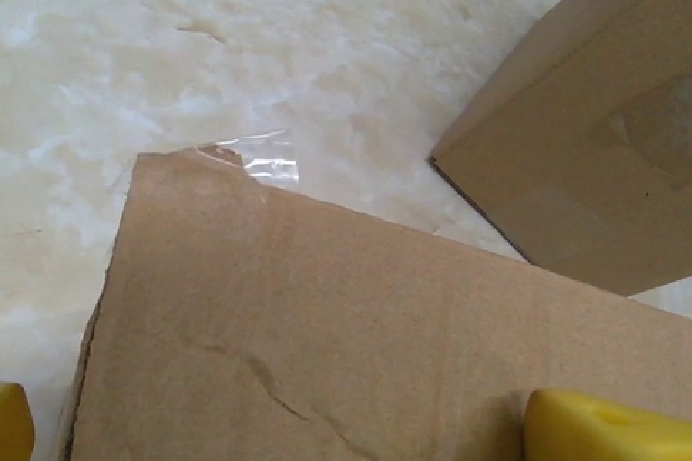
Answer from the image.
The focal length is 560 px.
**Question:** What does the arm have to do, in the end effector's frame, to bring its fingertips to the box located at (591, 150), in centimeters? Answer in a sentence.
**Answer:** It's 15.6 centimetres to the right, 2.2 centimetres down and 19.3 centimetres forward.

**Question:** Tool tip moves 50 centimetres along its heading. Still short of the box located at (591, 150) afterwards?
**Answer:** no

